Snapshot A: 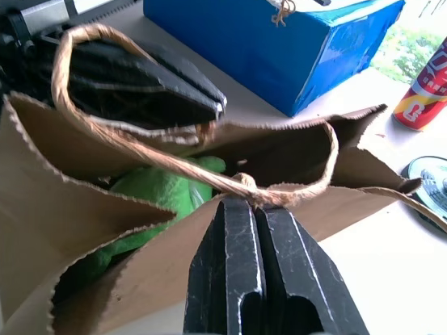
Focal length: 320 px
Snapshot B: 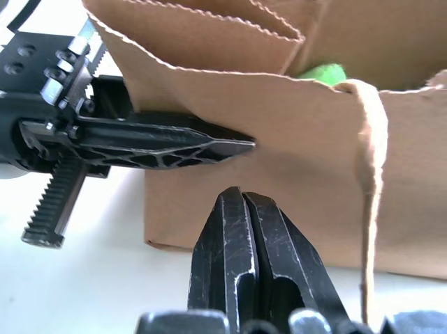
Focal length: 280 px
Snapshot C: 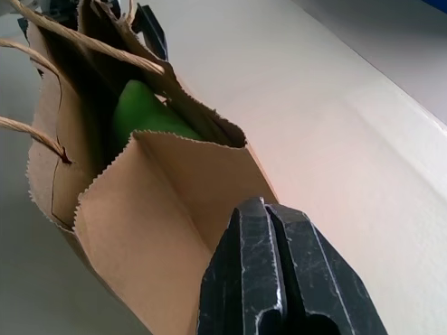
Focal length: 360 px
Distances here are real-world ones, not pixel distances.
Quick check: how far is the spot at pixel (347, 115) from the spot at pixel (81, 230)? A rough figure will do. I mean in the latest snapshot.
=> 25 centimetres
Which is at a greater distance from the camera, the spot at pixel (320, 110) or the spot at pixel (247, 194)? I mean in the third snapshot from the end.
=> The spot at pixel (320, 110)
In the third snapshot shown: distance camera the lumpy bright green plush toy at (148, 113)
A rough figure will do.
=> 20 centimetres
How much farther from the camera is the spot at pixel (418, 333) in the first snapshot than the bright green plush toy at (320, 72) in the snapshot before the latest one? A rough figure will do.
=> 12 centimetres
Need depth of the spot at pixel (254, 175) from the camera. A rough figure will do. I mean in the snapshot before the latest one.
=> 10 centimetres
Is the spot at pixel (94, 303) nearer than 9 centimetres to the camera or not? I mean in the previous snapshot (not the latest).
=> Nope
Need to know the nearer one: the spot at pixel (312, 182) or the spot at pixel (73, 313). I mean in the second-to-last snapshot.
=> The spot at pixel (312, 182)
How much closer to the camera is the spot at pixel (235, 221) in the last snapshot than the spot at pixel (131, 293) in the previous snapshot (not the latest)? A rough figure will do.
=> 7 centimetres
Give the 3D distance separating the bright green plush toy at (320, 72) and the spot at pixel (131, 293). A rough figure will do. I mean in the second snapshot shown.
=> 15 centimetres
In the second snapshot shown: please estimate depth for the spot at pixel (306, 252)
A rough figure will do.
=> 6 centimetres
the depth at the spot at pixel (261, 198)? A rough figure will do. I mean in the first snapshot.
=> 9 centimetres
